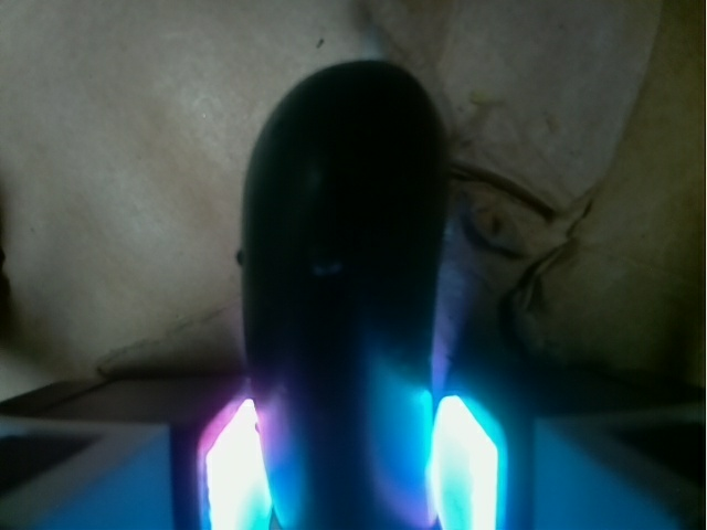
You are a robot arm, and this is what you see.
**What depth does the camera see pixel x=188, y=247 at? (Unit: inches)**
about 2.5 inches

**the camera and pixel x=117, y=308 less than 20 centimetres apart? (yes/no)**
yes

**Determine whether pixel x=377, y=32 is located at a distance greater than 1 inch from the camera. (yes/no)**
yes

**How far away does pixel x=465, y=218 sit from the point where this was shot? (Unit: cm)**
about 6.1 centimetres

